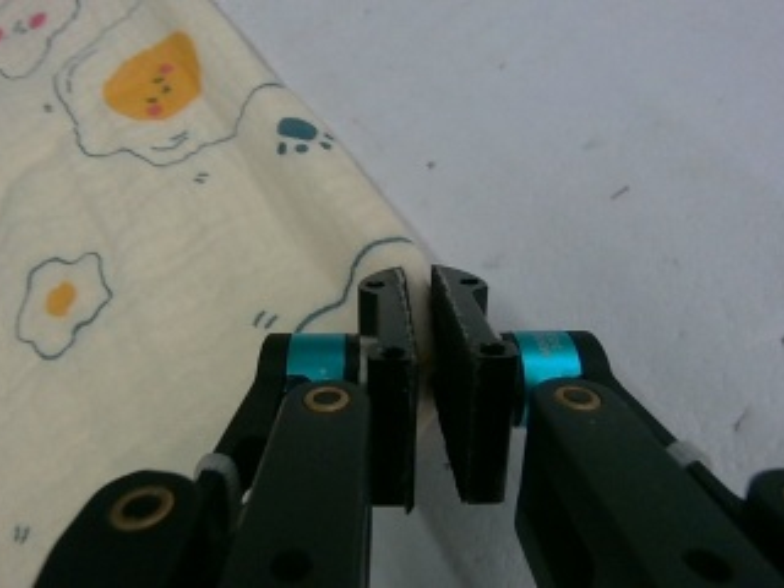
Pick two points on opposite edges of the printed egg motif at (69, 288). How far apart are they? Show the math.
True size ≈ 3.0 cm
Endpoints: (22, 341), (99, 255)
Size in the image = √((99 − 22)² + (341 − 255)²) = 115 px
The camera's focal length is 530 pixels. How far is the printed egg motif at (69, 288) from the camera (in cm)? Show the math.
Distance = focal length × true size ÷ size in the image = 530 × 3.0 ÷ 115 = 13.8 cm
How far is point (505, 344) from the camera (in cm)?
7.7
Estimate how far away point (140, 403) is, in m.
0.126
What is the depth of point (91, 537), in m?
0.052
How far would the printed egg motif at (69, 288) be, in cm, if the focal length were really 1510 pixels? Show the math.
Distance = focal length × true size ÷ size in the image = 1510 × 3.0 ÷ 115 = 39.4 cm
